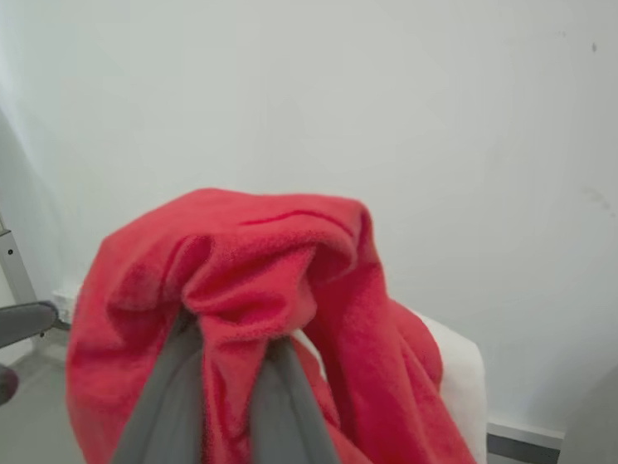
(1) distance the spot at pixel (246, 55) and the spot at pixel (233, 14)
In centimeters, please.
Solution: 5.9
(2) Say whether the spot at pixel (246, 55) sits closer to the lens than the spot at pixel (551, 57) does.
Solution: No.
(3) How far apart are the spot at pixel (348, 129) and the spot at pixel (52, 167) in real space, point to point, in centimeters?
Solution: 70.6
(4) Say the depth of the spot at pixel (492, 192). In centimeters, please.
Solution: 54.0
